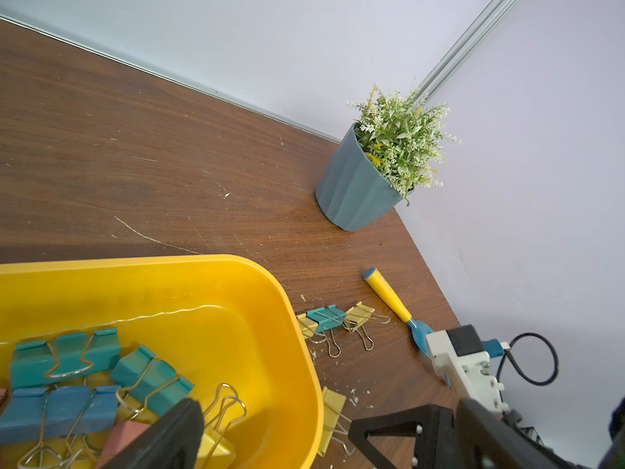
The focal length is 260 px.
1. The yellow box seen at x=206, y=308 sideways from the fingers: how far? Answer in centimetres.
Left 11.5 cm
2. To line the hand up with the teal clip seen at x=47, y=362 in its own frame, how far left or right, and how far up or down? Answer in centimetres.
Left 17.7 cm / down 4.4 cm
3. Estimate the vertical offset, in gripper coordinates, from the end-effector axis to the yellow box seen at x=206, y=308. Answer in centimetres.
Down 6.9 cm
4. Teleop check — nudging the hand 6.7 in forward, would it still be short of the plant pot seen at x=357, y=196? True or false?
True
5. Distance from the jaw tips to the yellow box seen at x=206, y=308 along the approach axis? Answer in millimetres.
142 mm
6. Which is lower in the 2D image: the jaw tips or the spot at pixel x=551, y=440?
The spot at pixel x=551, y=440
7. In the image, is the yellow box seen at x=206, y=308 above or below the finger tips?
Above
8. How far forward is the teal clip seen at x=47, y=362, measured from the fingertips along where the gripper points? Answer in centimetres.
5.8 cm
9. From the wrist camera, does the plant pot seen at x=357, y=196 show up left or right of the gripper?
Right
